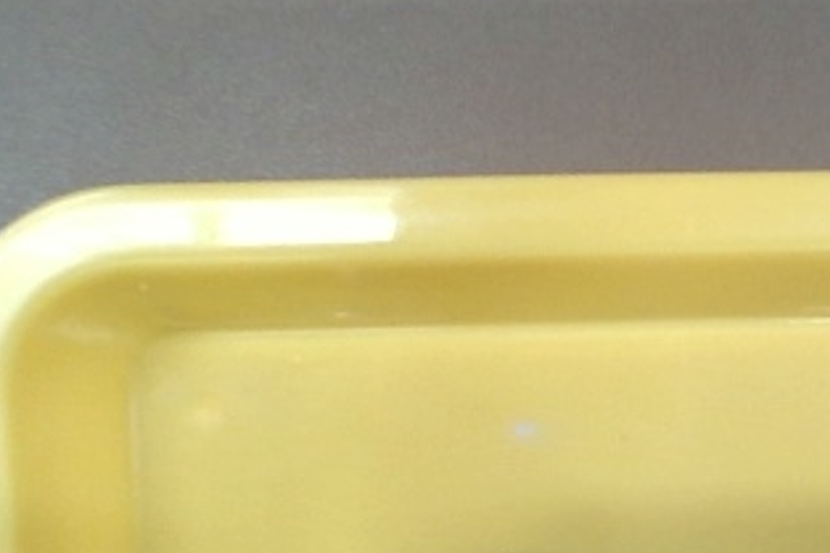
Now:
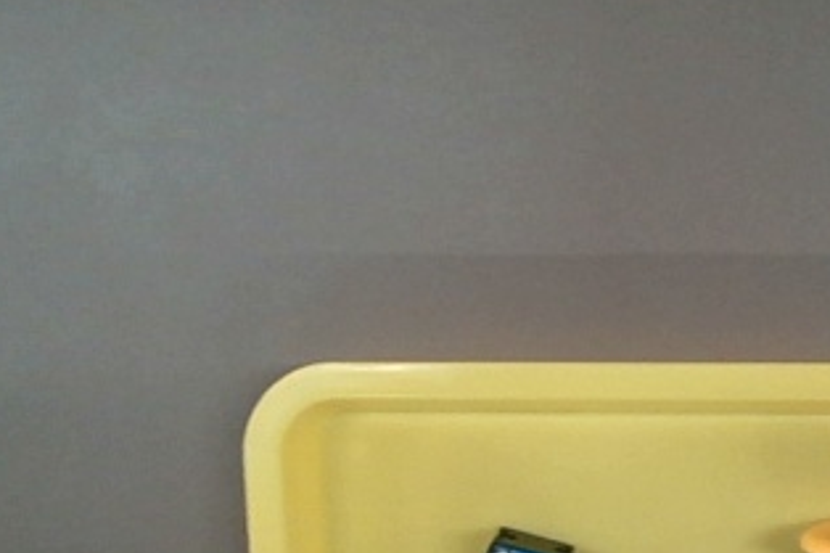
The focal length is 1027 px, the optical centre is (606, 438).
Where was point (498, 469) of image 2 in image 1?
[497, 440]
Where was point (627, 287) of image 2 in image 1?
[754, 58]
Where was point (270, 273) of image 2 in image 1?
[19, 41]
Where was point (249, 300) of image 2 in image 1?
out of view
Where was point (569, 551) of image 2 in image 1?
out of view
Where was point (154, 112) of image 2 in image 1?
out of view
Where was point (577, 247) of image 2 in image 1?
out of view
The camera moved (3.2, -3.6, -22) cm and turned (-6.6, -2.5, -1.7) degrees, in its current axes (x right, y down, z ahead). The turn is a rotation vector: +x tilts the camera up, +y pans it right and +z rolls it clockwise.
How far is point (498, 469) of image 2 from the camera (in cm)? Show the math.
Match in image 1: (497, 440)
Lens distortion: small
Corrected for the turn = (497, 440) rotated by (6.6, 2.5, 1.7) degrees = (543, 319)
Disparity in y = 319 - 469 = -150 px
Pixels from centre = 319 - 438 = -119 px
Depth = (focal length × move down - pixels from centre × move ahead) / disparity = (1027 × (-3.6) - (-119) × (-22)) / (-150) = (-3697.2 - 2618) / (-150) = -6315.2 / (-150) = 42.1 cm
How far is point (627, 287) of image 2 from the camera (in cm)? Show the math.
Match in image 1: (754, 58)
Lens distortion: small
Corrected for the turn = (754, 58) rotated by (6.6, 2.5, 1.7) degrees = (823, -81)
Disparity in y = -81 - 287 = -368 px
Pixels from centre = -81 - 438 = -519 px
Depth = (focal length × move down - pixels from centre × move ahead) / disparity = (1027 × (-3.6) - (-519) × (-22)) / (-368) = (-3697.2 - 11418) / (-368) = -15115.2 / (-368) = 41.1 cm
